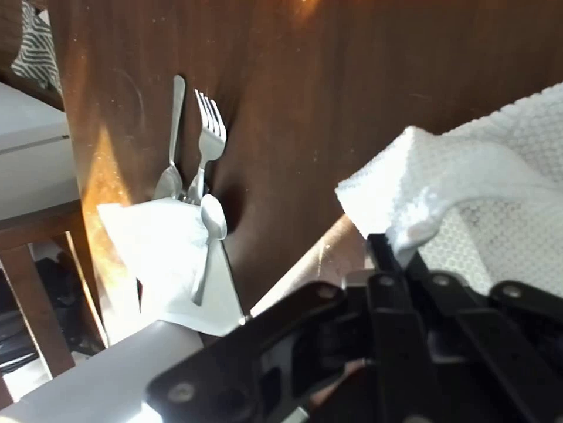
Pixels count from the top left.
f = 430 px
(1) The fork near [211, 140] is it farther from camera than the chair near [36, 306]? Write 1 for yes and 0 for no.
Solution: 0
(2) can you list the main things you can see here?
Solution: there's a fork, a couple of spoon-shaped utensils, a white napkin, a textured white cloth, a wooden table and a black gripper.
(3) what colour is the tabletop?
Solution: the tabletop is dark brown.
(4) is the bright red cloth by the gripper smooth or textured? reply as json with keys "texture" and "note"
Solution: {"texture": "textured", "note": "the cloth by the gripper is white, not bright red"}
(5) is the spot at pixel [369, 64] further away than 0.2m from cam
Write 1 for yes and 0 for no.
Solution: 1
